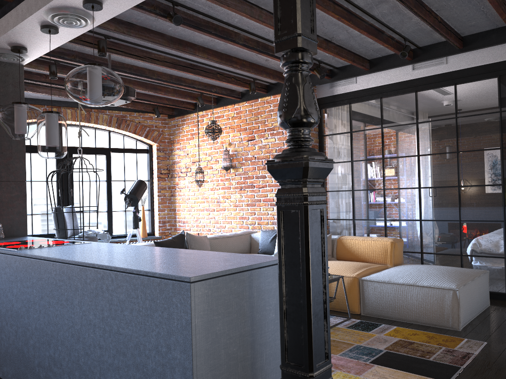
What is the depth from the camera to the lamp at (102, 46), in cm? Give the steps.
Edges: (102, 39), (102, 57)
Actual size across the view: about 17.7 cm
Apparent size = 57 - 39 = 18 px
Focal length: about 440 px
Distance = focal length * actual size / apparent size = 440 * 17.7 / 18 = 432.7 cm
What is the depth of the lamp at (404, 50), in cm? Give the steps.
Edges: (406, 39), (400, 57)
Actual size across the view: about 19.5 cm
Apparent size = sqrt((406 - 400)^2 + (57 - 39)^2) = 19 px
Distance = focal length * actual size / apparent size = 440 * 19.5 / 19 = 451.6 cm
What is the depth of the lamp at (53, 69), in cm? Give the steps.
Edges: (52, 62), (53, 79)
Actual size across the view: about 19.4 cm
Apparent size = sqrt((53 - 52)^2 + (79 - 62)^2) = 17 px
Distance = focal length * actual size / apparent size = 440 * 19.4 / 17 = 502.1 cm
